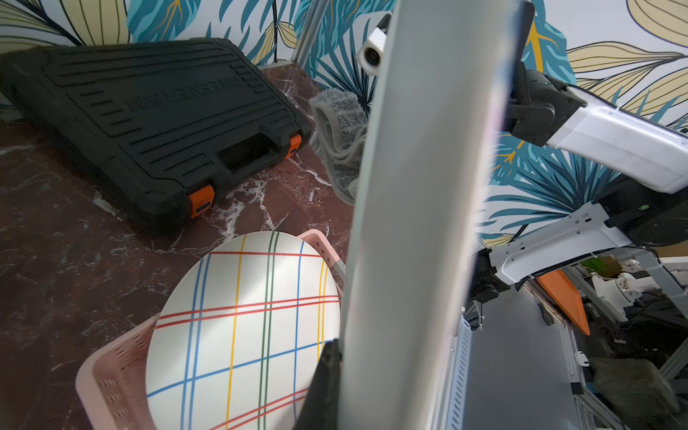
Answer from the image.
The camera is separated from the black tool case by 0.35 metres.
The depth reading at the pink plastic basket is 0.24 metres.
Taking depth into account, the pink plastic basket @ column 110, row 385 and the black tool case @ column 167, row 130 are 0.30 metres apart.
